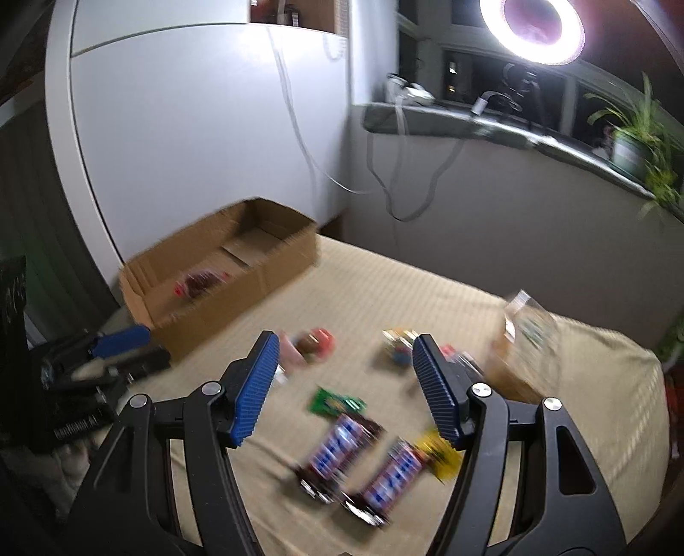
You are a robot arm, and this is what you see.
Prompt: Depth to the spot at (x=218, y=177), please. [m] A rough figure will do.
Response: It's about 0.40 m away.

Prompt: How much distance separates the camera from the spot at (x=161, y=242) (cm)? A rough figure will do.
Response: 32 cm from the camera.

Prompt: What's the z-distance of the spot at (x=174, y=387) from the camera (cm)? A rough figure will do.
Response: The camera is 22 cm from the spot at (x=174, y=387).

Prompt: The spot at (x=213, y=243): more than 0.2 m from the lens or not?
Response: Yes.

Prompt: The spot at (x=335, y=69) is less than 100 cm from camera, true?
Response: Yes.

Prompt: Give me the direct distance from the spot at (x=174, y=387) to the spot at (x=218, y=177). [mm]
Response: Roughly 340 mm in a straight line.

